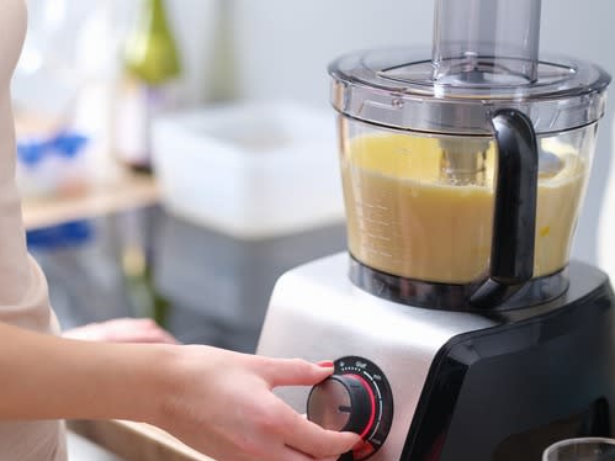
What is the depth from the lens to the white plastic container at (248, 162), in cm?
221.5
